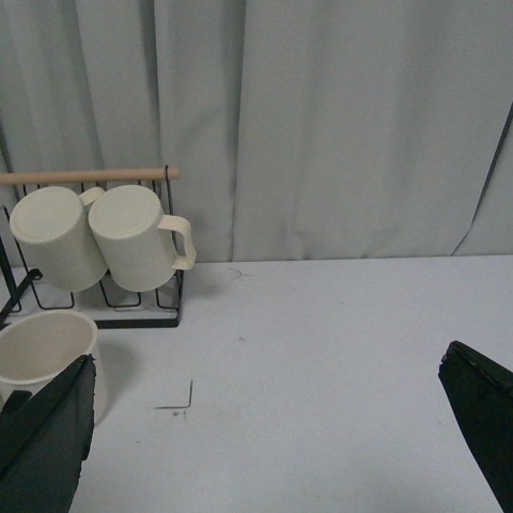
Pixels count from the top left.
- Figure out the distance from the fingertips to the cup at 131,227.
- 33.5 cm
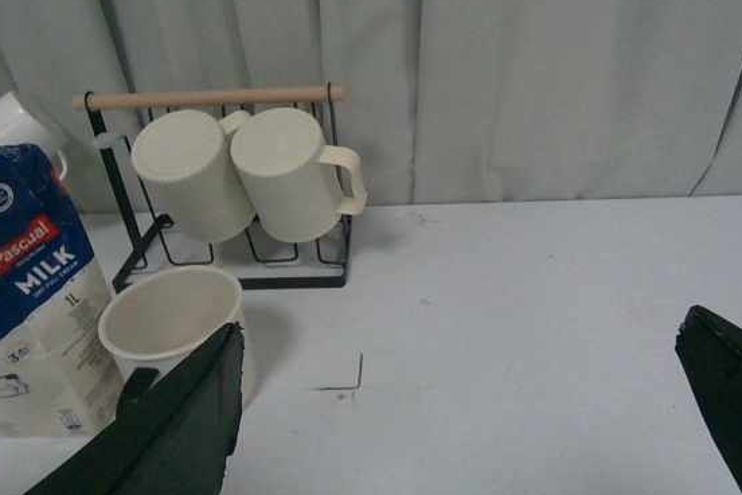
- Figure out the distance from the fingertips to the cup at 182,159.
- 36.8 cm
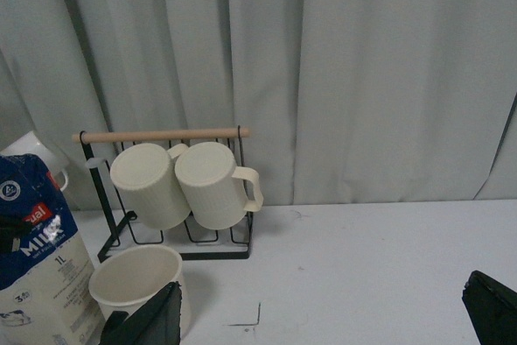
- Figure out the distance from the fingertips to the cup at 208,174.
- 33.6 cm
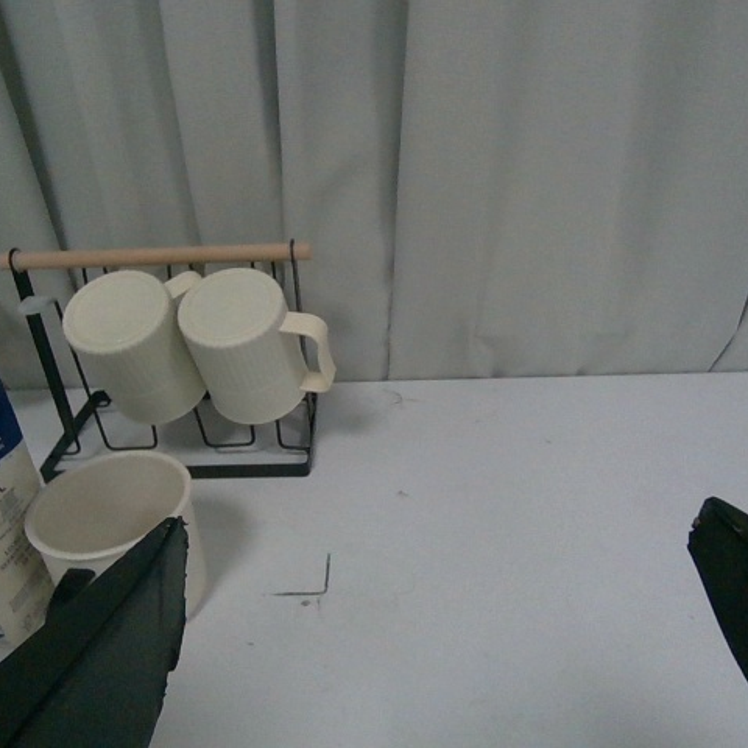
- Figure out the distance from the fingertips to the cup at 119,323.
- 37.0 cm
